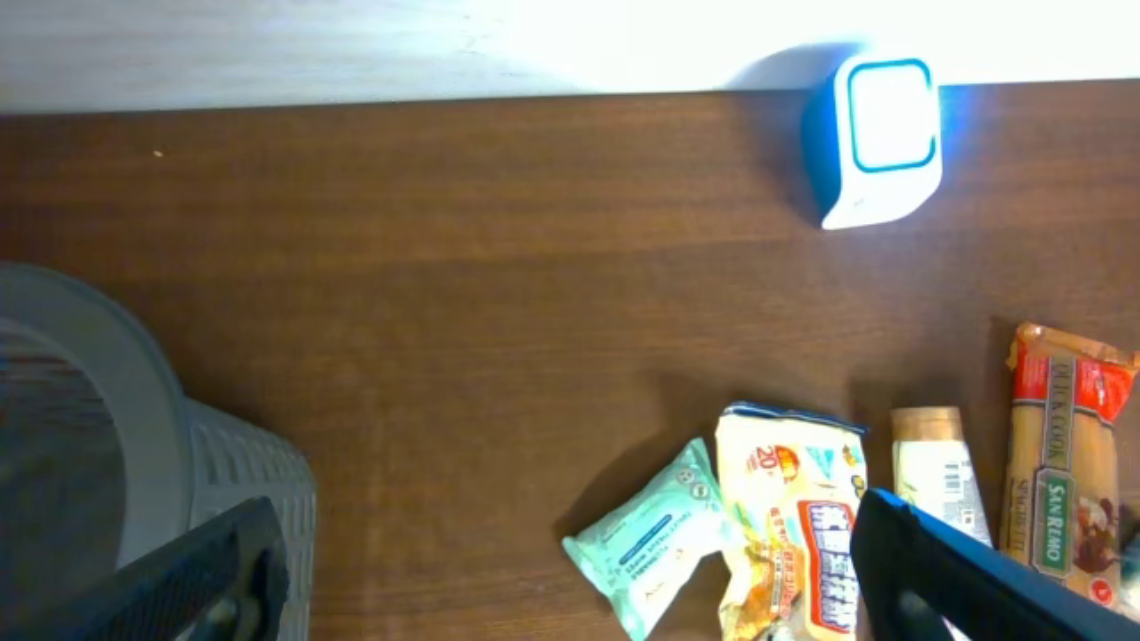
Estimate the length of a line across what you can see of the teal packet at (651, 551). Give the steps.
True span ≈ 10.8 cm
Endpoints: (601, 590), (720, 499)
Apparent span = √((720 - 601)² + (590 - 499)²) = 150 px
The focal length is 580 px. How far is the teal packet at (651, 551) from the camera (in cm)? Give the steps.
Distance from the camera = focal length × true span / apparent span = 580 × 10.8 / 150 = 41.8 cm
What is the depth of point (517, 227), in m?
0.492
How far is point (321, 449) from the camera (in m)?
0.438
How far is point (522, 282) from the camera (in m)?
0.482
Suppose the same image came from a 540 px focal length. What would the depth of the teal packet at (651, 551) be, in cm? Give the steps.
Distance from the camera = focal length × true span / apparent span = 540 × 10.8 / 150 = 38.9 cm
